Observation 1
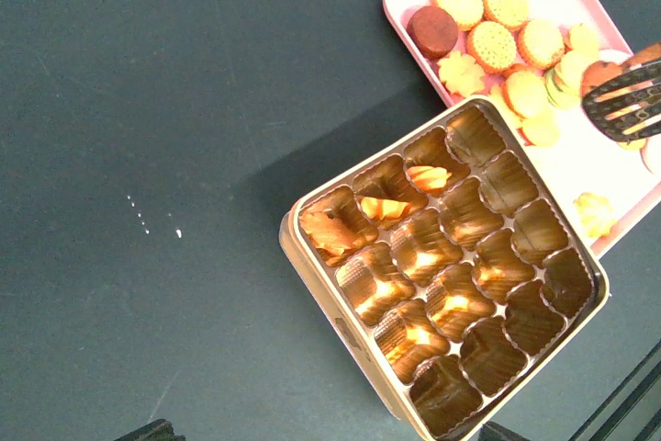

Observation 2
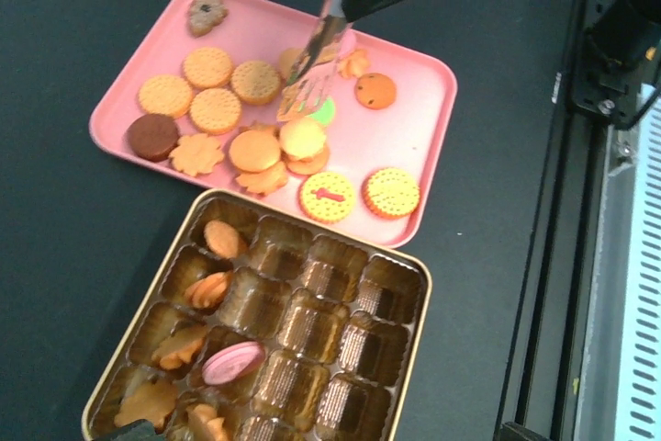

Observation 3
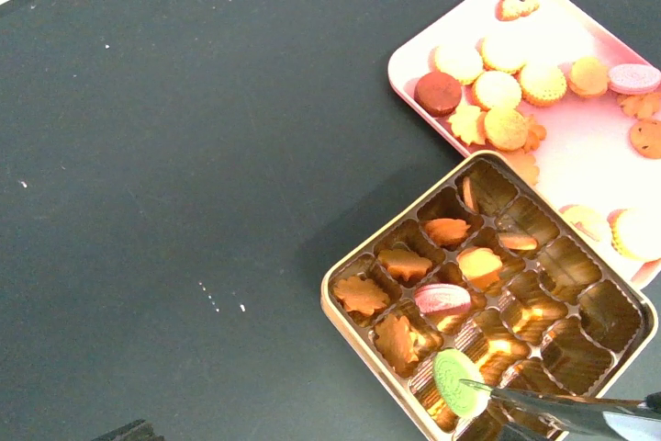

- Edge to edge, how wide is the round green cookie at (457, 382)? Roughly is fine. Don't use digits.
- twenty-nine millimetres
